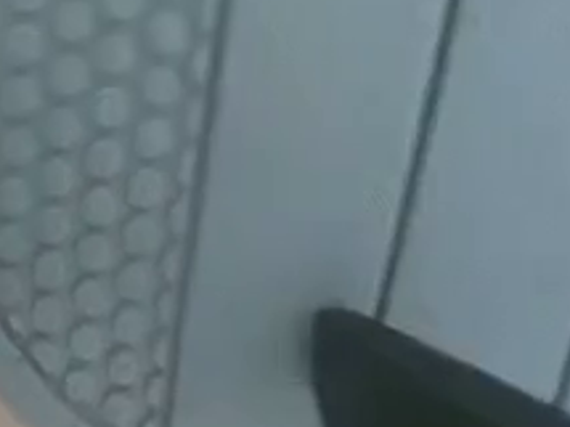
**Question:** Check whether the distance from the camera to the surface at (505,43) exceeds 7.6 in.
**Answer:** nope

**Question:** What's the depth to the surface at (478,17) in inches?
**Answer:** 4.1

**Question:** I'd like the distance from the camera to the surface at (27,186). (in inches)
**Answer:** 4.1

